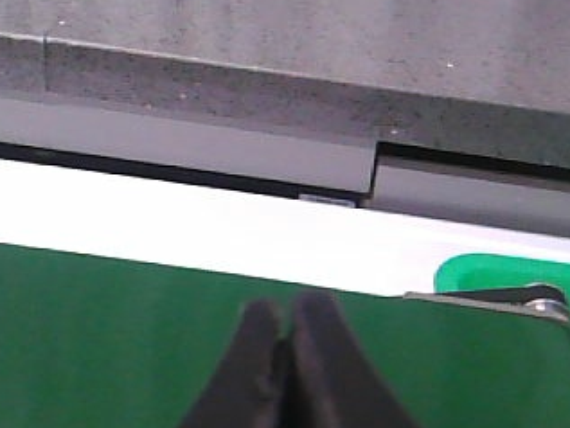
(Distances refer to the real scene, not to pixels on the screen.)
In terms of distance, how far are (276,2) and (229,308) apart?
0.337 m

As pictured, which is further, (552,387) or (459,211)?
(459,211)

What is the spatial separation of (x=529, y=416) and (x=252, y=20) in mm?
362

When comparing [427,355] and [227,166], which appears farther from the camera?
[227,166]

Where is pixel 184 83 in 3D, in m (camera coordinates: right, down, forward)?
(-0.065, -0.084, 0.563)

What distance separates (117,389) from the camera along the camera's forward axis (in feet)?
1.140

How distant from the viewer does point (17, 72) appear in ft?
1.866

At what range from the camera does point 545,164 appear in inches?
22.64

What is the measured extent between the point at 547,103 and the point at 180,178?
25.1 cm

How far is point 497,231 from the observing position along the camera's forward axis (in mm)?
602

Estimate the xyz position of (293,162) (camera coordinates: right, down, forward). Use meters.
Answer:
(0.006, -0.035, 0.604)

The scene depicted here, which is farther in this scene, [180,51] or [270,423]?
[180,51]

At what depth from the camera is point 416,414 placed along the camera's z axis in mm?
355

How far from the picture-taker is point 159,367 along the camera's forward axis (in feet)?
1.182

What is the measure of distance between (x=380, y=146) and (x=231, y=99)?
0.109 meters

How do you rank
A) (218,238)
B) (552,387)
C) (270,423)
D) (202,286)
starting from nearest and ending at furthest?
(270,423), (552,387), (202,286), (218,238)

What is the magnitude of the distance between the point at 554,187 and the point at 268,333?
1.721ft

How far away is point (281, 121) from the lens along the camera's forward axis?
572 mm

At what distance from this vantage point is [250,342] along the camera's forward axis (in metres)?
0.100

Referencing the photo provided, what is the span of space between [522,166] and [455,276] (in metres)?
0.129

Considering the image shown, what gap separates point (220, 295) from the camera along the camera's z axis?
15.75 inches

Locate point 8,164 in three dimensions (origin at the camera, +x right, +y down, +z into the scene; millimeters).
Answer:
(-188, -34, 603)

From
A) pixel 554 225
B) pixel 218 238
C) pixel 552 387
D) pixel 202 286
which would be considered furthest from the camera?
pixel 554 225
